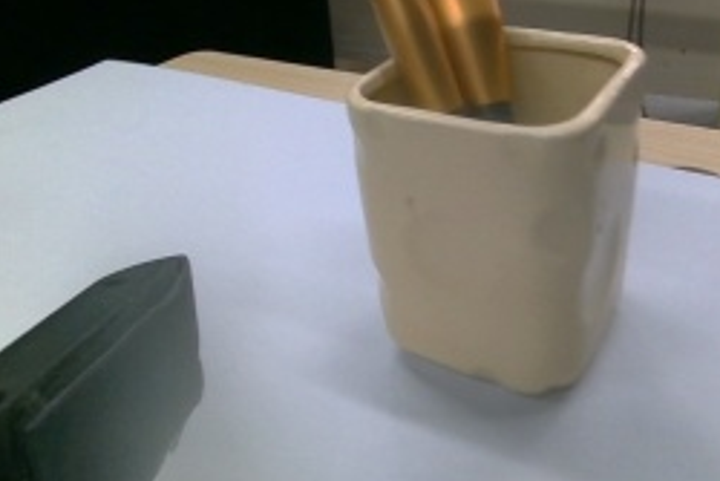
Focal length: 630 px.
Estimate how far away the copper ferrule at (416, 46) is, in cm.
20.6
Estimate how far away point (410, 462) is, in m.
0.211
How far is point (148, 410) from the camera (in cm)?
7.4
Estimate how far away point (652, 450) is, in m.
0.207
